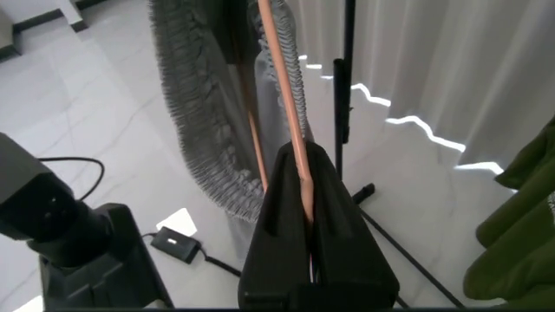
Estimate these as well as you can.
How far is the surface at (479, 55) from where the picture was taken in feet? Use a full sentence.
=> The surface at (479, 55) appears at a camera distance of 3.4 ft.
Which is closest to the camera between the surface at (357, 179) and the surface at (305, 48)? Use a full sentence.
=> Checking the surface at (357, 179) against the surface at (305, 48), the one with less depth is the surface at (357, 179).
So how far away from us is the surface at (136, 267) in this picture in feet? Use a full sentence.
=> The depth at the surface at (136, 267) is 1.4 ft.
